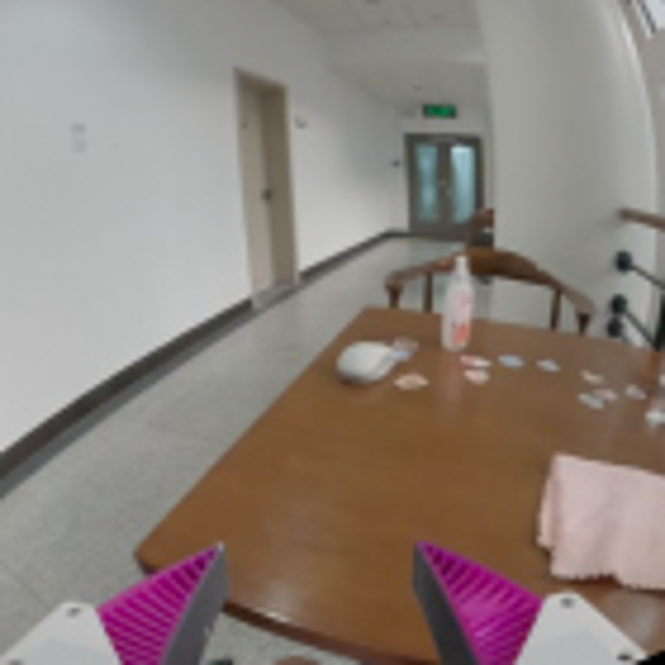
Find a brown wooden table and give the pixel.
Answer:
(444, 453)
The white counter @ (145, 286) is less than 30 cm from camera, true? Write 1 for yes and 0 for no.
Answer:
I'd need a view that shows the white counter, and this one doesn't.
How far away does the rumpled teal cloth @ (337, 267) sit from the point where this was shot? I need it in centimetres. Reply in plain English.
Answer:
I can't spot any rumpled teal cloth.
